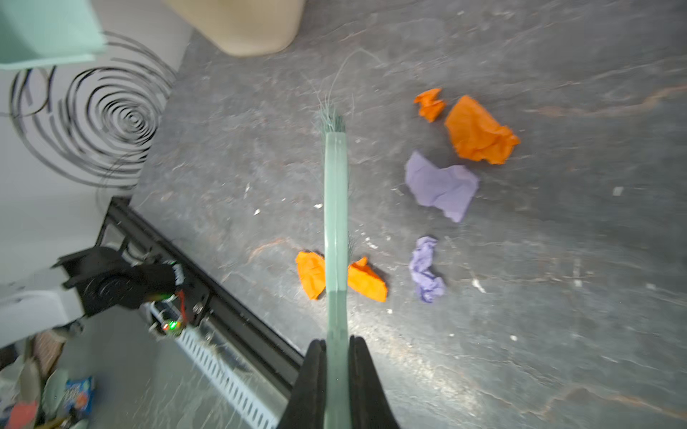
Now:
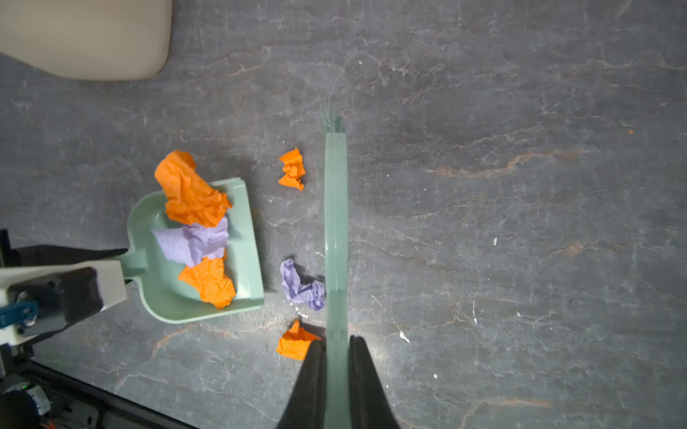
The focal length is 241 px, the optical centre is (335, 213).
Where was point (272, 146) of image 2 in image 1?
[366, 95]
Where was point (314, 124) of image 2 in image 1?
[406, 73]
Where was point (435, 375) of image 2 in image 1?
[513, 337]
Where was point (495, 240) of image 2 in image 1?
[618, 190]
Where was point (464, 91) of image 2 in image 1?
[587, 23]
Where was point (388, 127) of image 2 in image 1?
[484, 70]
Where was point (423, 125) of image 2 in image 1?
[526, 64]
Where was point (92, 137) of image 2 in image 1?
[239, 96]
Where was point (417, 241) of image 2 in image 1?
[506, 185]
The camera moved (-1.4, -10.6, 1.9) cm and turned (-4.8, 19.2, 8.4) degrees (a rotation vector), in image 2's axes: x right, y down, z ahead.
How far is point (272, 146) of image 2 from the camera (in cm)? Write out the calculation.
Match in image 1: (366, 95)
Lens distortion: small, but non-square pixels can throw off triangulation
Estimated depth ≈ 30.7 cm
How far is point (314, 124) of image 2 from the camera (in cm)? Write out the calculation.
Match in image 1: (406, 73)
Lens distortion: small, but non-square pixels can throw off triangulation
Estimated depth ≈ 30.2 cm
